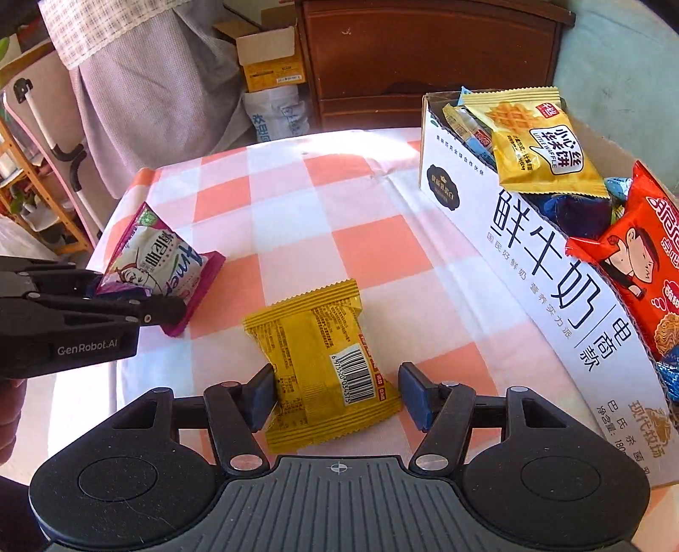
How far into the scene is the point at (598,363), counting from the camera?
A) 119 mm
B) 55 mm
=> A
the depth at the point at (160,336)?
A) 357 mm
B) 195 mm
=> B
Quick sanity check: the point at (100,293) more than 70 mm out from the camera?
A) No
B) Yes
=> B
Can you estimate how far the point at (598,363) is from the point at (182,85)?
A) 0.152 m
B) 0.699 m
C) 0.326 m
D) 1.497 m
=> B
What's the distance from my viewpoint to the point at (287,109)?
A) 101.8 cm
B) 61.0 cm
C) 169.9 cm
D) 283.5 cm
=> B
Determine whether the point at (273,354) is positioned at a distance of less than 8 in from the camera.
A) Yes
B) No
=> A
